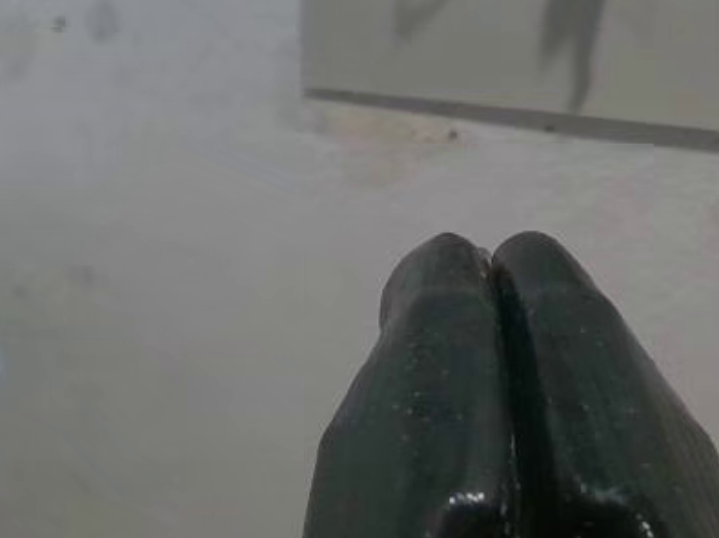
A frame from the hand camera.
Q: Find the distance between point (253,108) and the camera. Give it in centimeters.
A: Its depth is about 44.7 centimeters.
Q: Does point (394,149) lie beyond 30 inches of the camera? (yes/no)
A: no
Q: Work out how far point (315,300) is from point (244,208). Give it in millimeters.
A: It comes to 76 millimeters.
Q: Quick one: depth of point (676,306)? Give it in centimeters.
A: I'd estimate 37.4 centimeters.
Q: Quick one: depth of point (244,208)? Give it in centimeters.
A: Estimated at 48.2 centimeters.
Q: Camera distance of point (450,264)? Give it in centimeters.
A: Approximately 8.4 centimeters.
